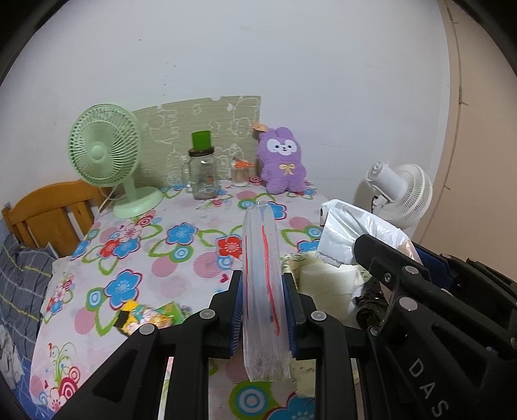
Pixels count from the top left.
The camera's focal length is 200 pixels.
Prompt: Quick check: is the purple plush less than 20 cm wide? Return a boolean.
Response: true

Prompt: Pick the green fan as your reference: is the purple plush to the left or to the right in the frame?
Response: right

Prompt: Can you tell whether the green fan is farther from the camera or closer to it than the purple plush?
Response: closer

